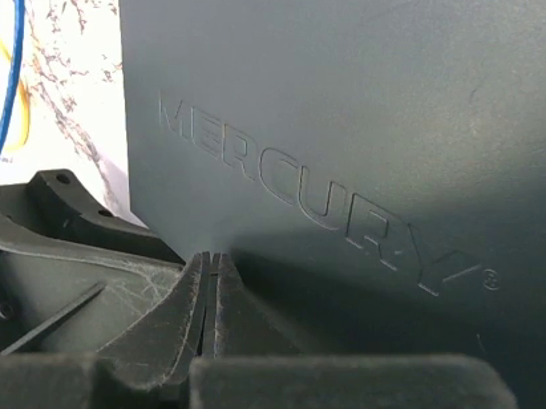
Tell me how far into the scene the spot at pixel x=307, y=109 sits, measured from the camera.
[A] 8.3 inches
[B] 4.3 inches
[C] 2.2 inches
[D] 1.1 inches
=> B
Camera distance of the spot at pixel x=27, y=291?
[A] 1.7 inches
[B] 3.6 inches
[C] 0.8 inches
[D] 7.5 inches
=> D
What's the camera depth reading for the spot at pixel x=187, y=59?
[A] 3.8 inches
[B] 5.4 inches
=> B
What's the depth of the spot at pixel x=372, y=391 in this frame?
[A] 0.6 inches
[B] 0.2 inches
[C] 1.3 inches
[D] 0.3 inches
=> C
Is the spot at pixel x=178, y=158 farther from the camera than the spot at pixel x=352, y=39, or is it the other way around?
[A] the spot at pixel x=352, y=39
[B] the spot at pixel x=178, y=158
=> B
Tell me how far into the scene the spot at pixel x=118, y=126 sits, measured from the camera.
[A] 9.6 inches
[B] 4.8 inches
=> A
